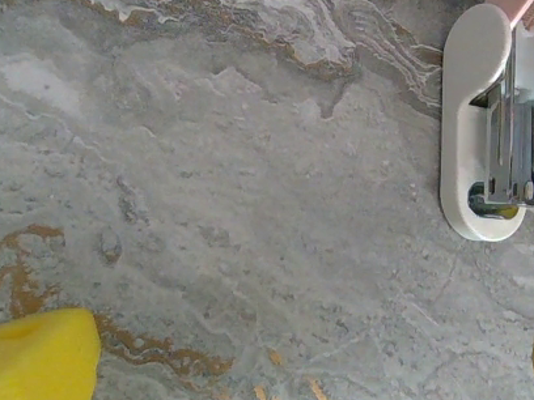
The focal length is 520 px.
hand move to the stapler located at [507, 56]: Right: 50mm, up: 35mm, forward: 63mm
